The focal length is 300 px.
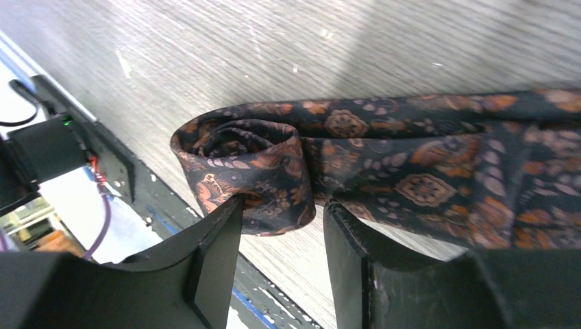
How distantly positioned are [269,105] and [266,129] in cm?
1.2

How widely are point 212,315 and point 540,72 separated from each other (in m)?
0.122

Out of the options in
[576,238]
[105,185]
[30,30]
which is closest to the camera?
[576,238]

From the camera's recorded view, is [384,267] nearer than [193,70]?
Yes

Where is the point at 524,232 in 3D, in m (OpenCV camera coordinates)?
(0.080, 0.022, 0.099)

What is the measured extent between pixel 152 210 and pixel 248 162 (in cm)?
25.1

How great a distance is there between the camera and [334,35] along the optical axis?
4.69 inches

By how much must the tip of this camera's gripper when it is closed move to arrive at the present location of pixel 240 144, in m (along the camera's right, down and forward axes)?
(-0.021, -0.030, 0.006)

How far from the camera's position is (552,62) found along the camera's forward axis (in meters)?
0.084

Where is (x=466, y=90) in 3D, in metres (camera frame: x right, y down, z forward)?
(0.061, -0.027, 0.100)

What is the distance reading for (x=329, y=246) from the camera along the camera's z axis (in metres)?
0.126

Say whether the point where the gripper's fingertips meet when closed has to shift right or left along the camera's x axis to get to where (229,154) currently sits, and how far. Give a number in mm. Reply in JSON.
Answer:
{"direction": "left", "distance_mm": 27}

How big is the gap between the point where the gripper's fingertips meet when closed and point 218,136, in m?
0.048

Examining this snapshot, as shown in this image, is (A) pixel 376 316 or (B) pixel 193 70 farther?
(B) pixel 193 70

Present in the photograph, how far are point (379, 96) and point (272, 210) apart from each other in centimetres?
7.0

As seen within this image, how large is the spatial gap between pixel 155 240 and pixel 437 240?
0.342m

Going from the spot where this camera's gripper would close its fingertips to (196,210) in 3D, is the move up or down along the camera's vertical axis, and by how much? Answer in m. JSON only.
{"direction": "down", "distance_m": 0.021}

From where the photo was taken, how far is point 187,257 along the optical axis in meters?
0.073

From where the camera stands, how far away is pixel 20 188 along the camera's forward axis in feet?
0.963

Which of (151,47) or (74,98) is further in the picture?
(74,98)

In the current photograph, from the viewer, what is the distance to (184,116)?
0.212m

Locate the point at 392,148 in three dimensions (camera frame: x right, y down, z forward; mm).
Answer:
(40, -7, 112)

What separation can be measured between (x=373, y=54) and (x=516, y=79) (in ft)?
0.154

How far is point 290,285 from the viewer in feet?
0.753

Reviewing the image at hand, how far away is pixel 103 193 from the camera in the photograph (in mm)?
421

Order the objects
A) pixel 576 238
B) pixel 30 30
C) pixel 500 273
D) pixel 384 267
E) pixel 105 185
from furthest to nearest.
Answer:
pixel 105 185 > pixel 30 30 > pixel 576 238 > pixel 384 267 > pixel 500 273

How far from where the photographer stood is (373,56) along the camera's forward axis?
0.373 feet
